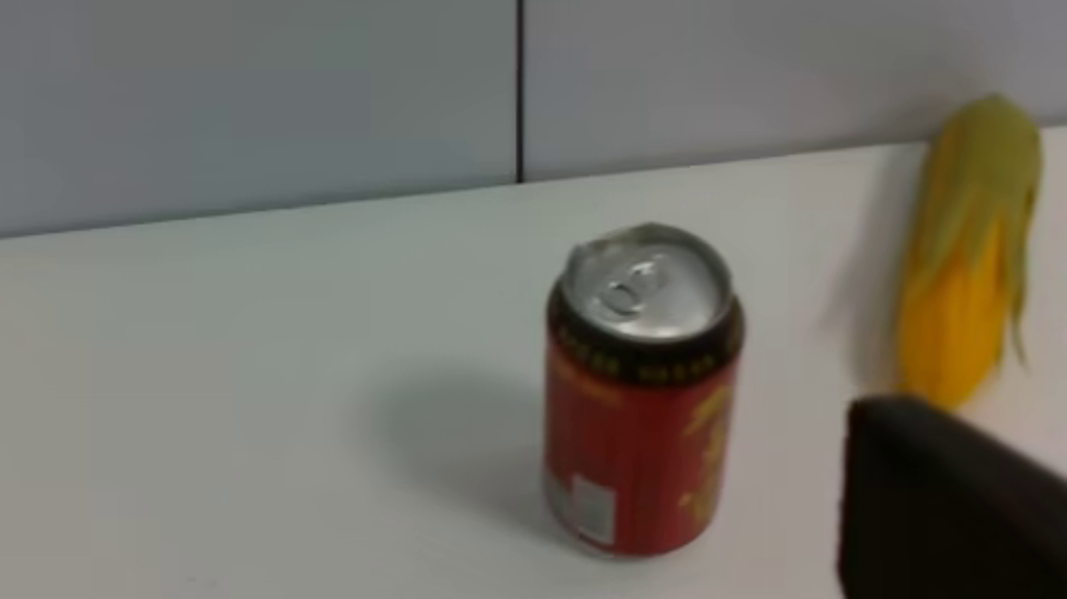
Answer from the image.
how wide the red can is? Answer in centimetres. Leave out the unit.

5.8

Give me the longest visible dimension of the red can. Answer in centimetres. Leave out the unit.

11.8

